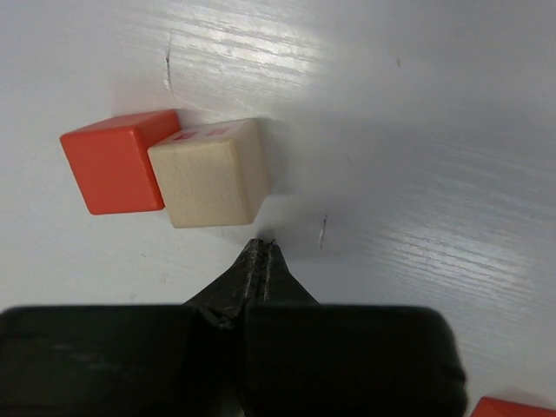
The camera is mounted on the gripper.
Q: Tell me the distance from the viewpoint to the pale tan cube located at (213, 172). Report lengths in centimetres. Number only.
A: 10.6
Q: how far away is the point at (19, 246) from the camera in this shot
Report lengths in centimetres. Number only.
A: 17.7
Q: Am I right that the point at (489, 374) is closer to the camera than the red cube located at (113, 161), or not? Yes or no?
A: no
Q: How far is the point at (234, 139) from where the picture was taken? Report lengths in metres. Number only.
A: 0.103
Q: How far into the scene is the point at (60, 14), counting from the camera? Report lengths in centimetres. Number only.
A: 12.2
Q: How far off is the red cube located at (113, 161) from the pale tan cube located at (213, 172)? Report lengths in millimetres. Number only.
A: 34
